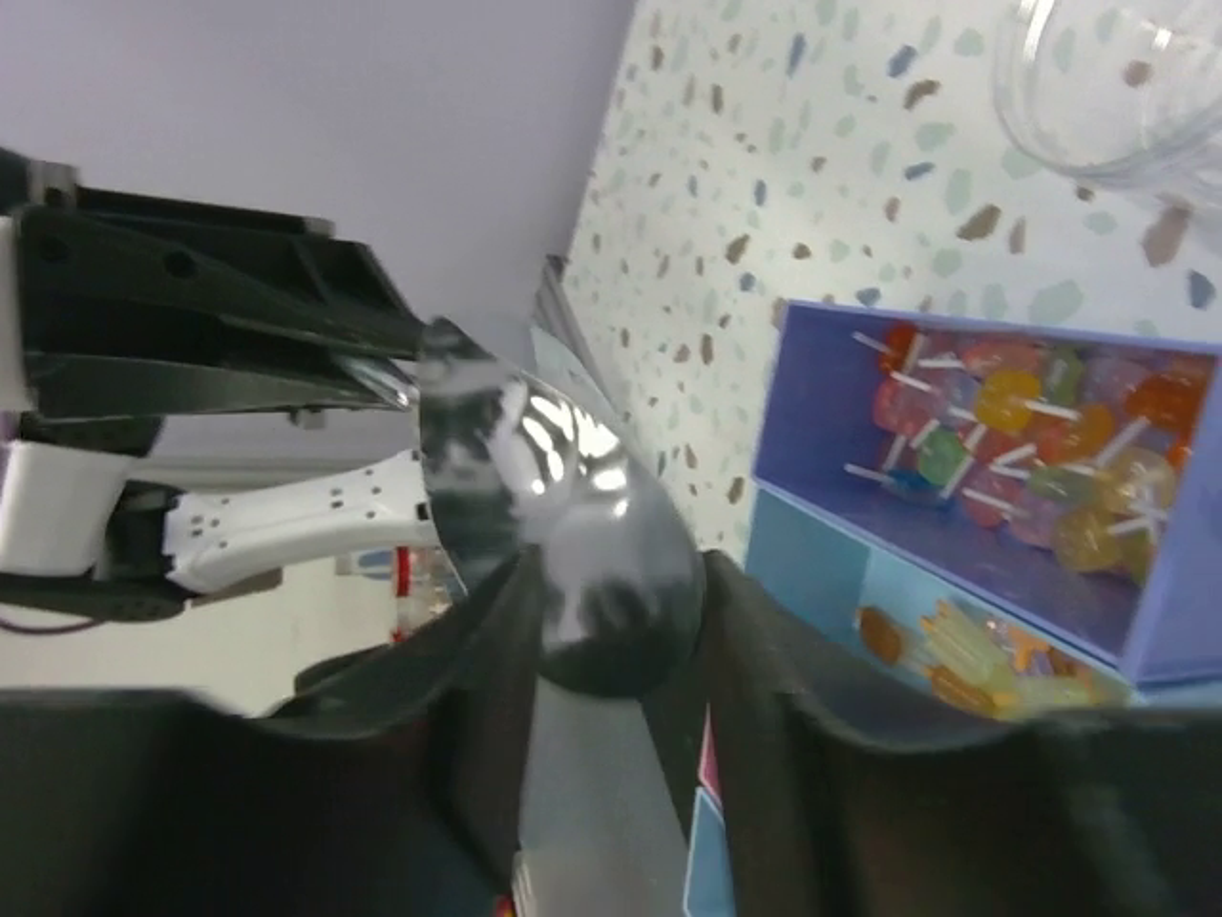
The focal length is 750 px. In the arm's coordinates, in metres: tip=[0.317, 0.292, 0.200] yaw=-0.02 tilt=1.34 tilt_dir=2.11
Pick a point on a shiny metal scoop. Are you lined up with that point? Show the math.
Shiny metal scoop: at (524, 469)
Going straight down, the gripper lands at: (1145, 552)
Gap right in the image ≈ -0.019 m
Gap up in the image ≈ 0.020 m
Image right, in the arm's axes = (cos(yaw), sin(yaw)) = (cos(-0.02), sin(-0.02)) = (1.000, -0.020)
Image up, in the arm's axes = (-sin(yaw), cos(yaw)) = (0.020, 1.000)
Move = gap right × image right + gap up × image up = -0.019 × (1.000, -0.020) + 0.020 × (0.020, 1.000) = (-0.019, 0.020) m
Target = tip + move = (0.317, 0.292) + (-0.019, 0.020) = (0.298, 0.312) m
Length of the move = √((-0.019)² + 0.020²) = 0.028 m
Lined up (within 0.02 m)? 0.028 ≥ 0.02, so no
